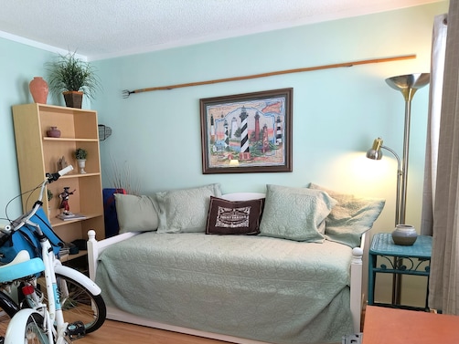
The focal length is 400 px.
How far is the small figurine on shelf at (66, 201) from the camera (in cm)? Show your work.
Edge pixels: (68, 186), (63, 214)
Physical size ≈ 26.8 cm
Apparent size = √((68 - 63)² + (214 - 186)²) = 28 px
Depth = focal length · physical size / apparent size = 400 · 26.8 / 28 = 382.9 cm
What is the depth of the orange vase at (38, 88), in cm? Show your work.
Edge pixels: (38, 76), (38, 104)
Physical size ≈ 23.5 cm
Apparent size = 104 - 76 = 28 px
Depth = focal length · physical size / apparent size = 400 · 23.5 / 28 = 335.7 cm
